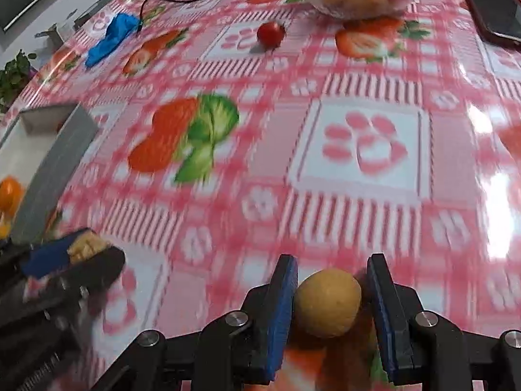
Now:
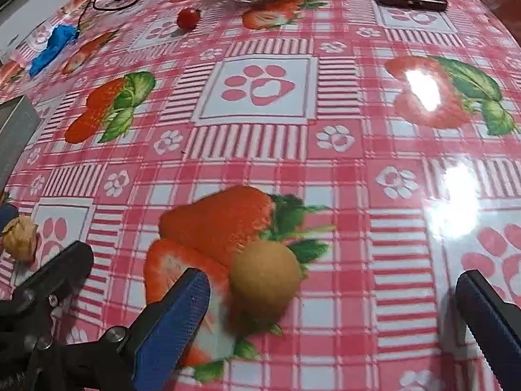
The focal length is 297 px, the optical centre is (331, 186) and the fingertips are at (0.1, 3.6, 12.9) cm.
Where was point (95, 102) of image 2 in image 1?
[163, 124]
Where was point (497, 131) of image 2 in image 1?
out of view
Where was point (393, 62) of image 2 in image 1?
[507, 130]
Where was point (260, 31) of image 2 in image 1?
[359, 62]
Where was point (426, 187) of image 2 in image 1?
out of view
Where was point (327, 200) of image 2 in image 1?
[438, 308]
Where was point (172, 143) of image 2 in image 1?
[264, 207]
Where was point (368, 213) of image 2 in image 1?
[475, 323]
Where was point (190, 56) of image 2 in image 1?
[279, 85]
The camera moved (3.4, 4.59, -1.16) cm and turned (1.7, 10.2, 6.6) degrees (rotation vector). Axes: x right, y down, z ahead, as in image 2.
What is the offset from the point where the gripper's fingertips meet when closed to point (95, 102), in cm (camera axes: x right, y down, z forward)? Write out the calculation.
Same point in image 1: (163, 124)
Lens distortion: too large to triangulate
Depth by eye ≈ 18.4 cm
Right of the camera ≈ -20.0 cm
Down from the camera ≈ -7.1 cm
Offset = (right, down, depth) - fingertips = (-20.0, -7.1, 18.4) - (0.1, 3.6, 12.9) = (-20.1, -10.7, 5.5) cm
Between the fingers? no
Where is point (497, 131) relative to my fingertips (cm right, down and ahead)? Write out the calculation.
Same point in image 1: out of view, so can't triangulate
Depth by eye ≈ 15.9 cm
Right of the camera ≈ 10.1 cm
Down from the camera ≈ -3.3 cm
Offset = (right, down, depth) - fingertips = (10.1, -3.3, 15.9) - (0.1, 3.6, 12.9) = (10.0, -6.9, 3.0) cm
Between the fingers? no
